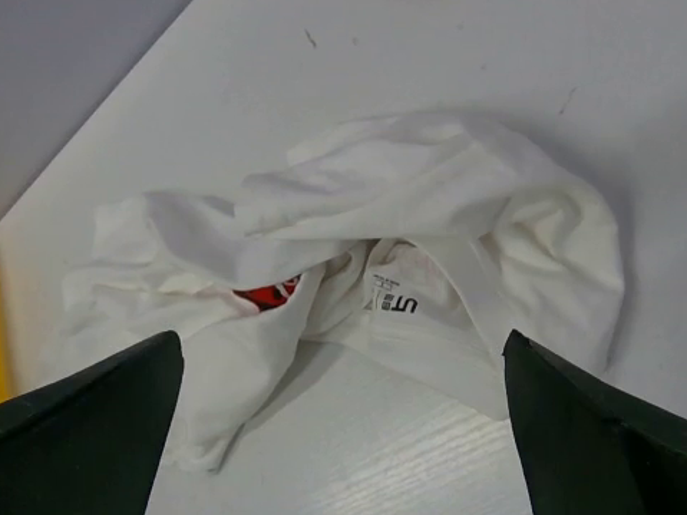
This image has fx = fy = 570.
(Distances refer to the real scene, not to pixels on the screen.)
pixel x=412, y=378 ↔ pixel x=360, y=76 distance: 23.2cm
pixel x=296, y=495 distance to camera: 38.0cm
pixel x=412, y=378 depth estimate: 32.0cm
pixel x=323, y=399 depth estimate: 38.3cm
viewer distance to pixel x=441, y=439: 33.0cm
